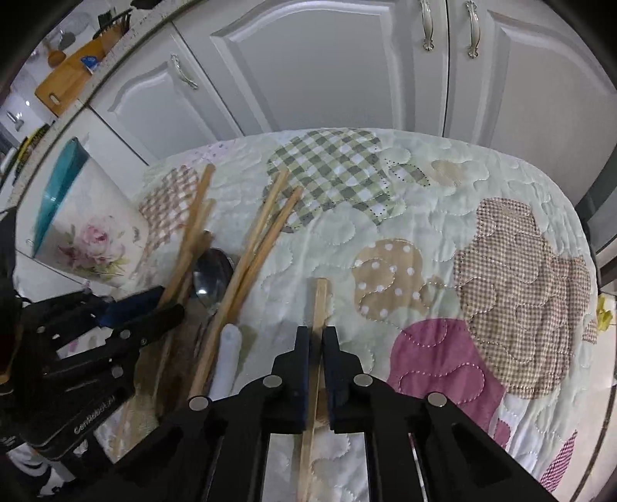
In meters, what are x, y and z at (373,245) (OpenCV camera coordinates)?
(0.037, -0.017, 0.138)

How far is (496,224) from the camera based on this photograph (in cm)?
11.8

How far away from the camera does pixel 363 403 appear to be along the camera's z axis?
7.3 cm

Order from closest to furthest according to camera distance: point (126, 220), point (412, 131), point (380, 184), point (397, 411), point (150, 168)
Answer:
1. point (397, 411)
2. point (380, 184)
3. point (126, 220)
4. point (150, 168)
5. point (412, 131)

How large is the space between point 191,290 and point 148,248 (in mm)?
94

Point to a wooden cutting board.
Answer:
[66, 76]

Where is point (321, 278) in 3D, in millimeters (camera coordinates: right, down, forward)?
(6, 2, 138)

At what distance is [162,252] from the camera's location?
0.192 meters

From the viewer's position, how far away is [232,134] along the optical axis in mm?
487

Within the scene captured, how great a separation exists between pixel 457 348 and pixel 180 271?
0.630ft

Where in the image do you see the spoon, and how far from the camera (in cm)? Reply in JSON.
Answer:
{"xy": [212, 274], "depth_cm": 14.2}

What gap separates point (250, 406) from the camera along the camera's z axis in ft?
0.219

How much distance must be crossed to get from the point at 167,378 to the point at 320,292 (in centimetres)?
13.3

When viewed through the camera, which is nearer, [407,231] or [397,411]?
[397,411]

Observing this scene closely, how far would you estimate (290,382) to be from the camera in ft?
0.272

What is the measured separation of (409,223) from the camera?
136 mm

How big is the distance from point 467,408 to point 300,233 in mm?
148

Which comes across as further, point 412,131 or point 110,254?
point 412,131

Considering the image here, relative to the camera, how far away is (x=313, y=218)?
15.7cm

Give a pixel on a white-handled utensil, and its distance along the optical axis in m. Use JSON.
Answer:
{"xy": [227, 355], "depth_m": 0.126}
